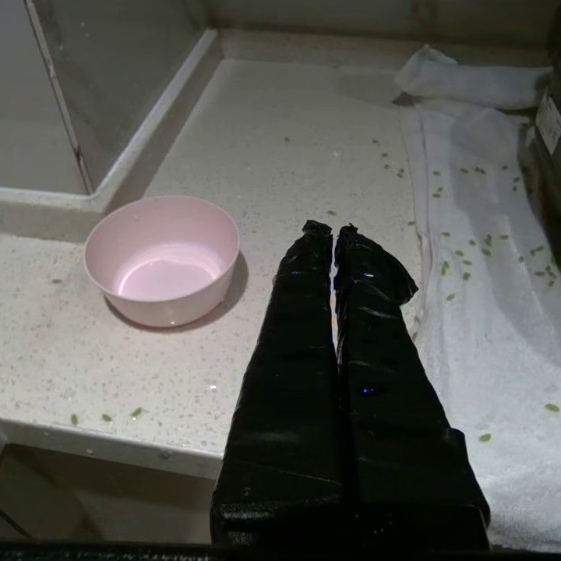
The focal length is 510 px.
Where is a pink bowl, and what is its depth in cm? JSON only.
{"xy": [162, 248], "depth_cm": 44.1}
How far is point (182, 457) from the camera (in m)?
0.333
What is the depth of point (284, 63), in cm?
71.7
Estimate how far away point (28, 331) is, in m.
0.388
